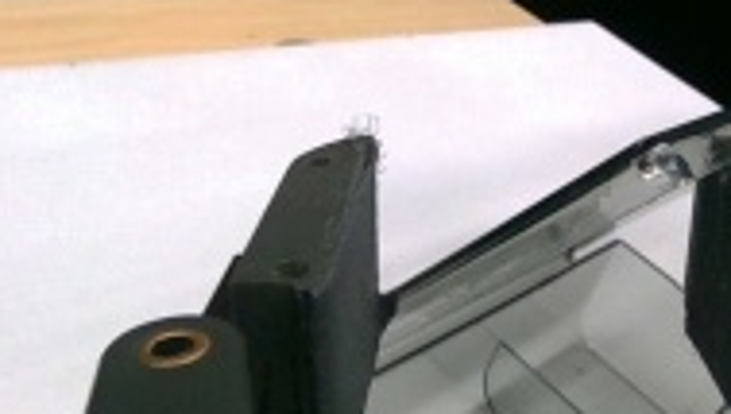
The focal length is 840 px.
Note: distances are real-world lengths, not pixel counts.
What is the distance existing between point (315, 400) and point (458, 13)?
0.551 m

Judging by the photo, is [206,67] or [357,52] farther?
[357,52]

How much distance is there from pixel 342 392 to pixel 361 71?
360 mm

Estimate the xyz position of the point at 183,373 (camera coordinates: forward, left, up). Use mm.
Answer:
(67, 14, -13)

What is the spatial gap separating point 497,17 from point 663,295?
15.25 inches

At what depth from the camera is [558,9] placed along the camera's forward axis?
4.626 feet

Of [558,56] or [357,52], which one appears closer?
[357,52]

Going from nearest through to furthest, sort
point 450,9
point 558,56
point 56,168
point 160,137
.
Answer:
point 56,168 < point 160,137 < point 558,56 < point 450,9

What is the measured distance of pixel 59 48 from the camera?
1.320ft

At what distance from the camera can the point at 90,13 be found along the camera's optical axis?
0.438m

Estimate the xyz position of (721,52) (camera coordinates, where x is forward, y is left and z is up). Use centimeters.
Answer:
(119.6, -53.5, 23.2)

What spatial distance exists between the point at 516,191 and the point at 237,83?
0.442 ft

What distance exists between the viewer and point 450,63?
46.9 centimetres

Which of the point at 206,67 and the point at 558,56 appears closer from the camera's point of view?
the point at 206,67

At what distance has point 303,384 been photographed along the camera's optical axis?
0.250 ft

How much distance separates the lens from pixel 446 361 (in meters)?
0.277

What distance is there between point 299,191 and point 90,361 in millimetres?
168

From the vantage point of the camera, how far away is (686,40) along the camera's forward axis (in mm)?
1237

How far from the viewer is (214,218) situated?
302 millimetres

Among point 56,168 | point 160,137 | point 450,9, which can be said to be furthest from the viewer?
point 450,9

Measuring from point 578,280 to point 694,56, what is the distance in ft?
3.512

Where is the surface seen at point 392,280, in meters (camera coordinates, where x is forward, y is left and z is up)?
(0.301, -0.010, -0.026)

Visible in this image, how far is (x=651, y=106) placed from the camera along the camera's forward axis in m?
0.514
